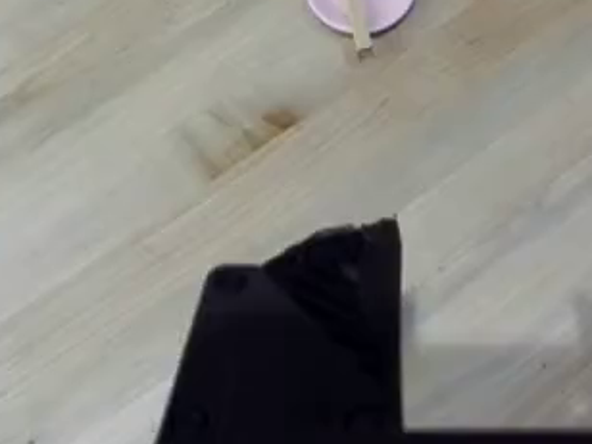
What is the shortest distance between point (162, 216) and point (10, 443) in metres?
0.162

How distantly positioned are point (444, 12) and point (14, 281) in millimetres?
340

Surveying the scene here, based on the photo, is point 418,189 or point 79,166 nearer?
point 418,189

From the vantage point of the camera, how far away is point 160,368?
1.504ft

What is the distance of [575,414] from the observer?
41.4 centimetres

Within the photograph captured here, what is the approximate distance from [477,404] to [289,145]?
0.208 m

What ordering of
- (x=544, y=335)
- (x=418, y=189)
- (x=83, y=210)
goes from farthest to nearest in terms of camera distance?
(x=83, y=210) > (x=418, y=189) > (x=544, y=335)

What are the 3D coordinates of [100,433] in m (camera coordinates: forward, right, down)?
(0.455, -0.116, 0.128)

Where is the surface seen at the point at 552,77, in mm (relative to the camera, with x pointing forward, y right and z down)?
(461, 177, -100)

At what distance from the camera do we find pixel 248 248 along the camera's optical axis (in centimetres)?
46.7

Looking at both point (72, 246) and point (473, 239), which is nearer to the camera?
point (473, 239)

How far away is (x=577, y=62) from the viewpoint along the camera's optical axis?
461 millimetres

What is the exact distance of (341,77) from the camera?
1.587 ft

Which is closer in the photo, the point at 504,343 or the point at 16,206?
the point at 504,343

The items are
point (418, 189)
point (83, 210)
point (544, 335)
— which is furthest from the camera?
point (83, 210)

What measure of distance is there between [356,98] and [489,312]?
0.556ft

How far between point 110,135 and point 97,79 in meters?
0.043

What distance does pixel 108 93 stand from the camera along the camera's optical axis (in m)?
0.505

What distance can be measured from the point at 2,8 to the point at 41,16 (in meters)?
0.029

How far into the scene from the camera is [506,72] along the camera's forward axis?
0.467m

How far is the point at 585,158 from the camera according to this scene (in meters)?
0.446

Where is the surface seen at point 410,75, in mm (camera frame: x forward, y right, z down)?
(477, 79, -102)

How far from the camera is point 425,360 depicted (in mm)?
434
